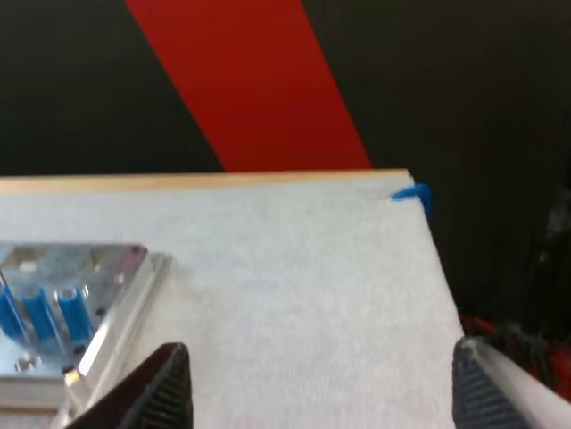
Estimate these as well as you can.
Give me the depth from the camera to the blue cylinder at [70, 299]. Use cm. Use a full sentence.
The blue cylinder at [70, 299] lies at roughly 45.6cm from the camera.

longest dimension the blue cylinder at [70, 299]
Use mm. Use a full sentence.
In the real world, the longest dimension of the blue cylinder at [70, 299] is about 46mm.

